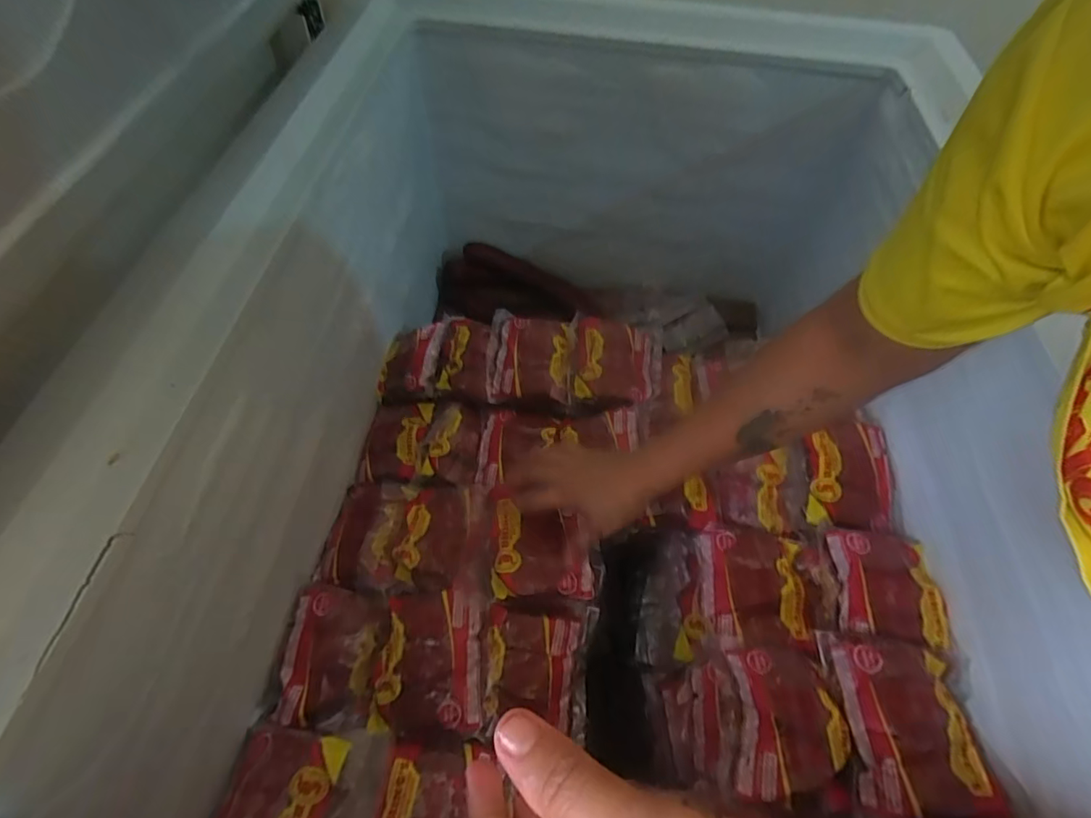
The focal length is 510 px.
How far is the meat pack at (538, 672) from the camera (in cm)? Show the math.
Opposite edges: (573, 606), (573, 737)
Actual span ≈ 12.5 cm
Span in pixels = 737 - 606 = 131 px
Distance = focal length · actual span / span in pixels = 510 · 12.5 / 131 = 48.7 cm
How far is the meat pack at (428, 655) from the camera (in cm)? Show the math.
Opposite edges: (428, 593), (428, 731)
Actual span ≈ 13.0 cm
Span in pixels = 731 - 593 = 138 px
Distance = focal length · actual span / span in pixels = 510 · 13.0 / 138 = 48.0 cm
